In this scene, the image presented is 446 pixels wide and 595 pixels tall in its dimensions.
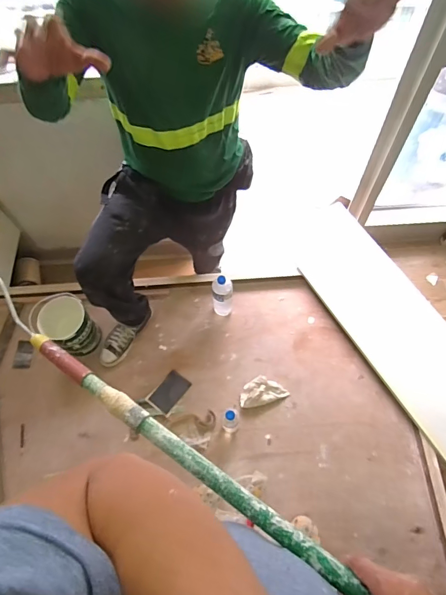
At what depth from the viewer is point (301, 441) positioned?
1.447 m

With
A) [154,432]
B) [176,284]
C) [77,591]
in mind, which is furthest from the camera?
[176,284]

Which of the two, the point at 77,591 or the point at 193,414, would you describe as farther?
the point at 193,414

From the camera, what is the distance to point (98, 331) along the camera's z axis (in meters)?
1.588

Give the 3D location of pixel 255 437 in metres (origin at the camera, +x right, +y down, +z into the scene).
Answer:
(0.120, 0.514, 1.431)

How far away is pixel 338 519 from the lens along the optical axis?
1320 millimetres

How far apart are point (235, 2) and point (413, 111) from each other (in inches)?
31.06

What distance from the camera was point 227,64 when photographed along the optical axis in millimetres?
1003

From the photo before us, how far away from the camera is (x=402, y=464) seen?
139.0cm

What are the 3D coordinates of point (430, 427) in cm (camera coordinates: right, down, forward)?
(71.4, 44.6, 134.4)

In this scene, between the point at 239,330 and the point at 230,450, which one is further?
the point at 239,330

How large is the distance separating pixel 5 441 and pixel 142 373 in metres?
0.547

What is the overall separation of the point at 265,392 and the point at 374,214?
47.80 inches

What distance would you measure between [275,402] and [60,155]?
130.3 centimetres

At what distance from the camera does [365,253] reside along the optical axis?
1.721m

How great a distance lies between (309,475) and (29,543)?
1339 mm

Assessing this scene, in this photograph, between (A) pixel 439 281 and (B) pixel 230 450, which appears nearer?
(B) pixel 230 450

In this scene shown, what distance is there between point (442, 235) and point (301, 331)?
106.4cm

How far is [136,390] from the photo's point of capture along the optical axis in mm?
1539

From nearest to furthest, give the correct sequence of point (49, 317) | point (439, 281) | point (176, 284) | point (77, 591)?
point (77, 591) → point (49, 317) → point (176, 284) → point (439, 281)

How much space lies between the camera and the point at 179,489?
25.5 centimetres

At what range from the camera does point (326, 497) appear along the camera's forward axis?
4.435 feet

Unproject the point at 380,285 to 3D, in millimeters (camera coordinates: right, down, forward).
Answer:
(655, -48, 1622)
